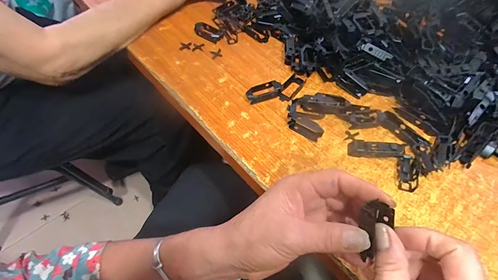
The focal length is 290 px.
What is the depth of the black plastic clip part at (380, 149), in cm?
34.6
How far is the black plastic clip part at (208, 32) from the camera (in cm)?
47.3
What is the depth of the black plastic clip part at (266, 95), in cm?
39.9
